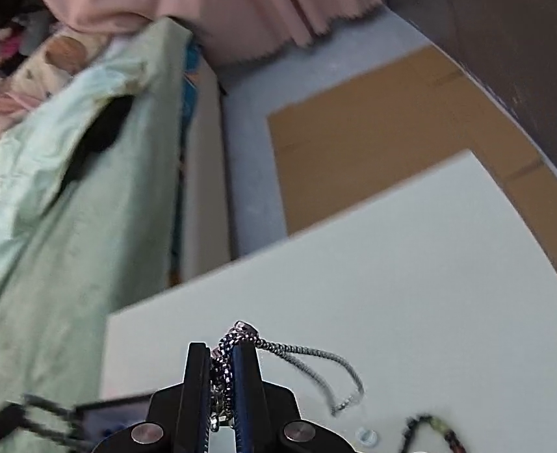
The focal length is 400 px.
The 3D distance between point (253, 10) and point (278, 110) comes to 0.5 meters.
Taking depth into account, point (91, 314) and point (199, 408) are 0.4 meters apart.
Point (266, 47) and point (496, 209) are 1.5 meters apart.
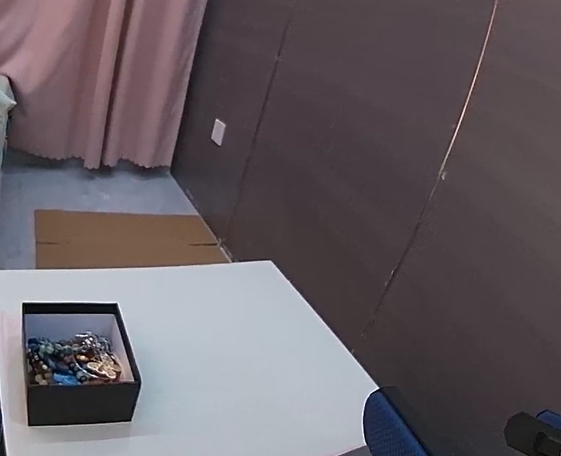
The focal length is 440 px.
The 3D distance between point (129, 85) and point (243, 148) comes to 0.6 meters.
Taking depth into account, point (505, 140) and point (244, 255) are 1.0 meters apart.
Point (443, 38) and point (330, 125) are 0.4 meters apart.
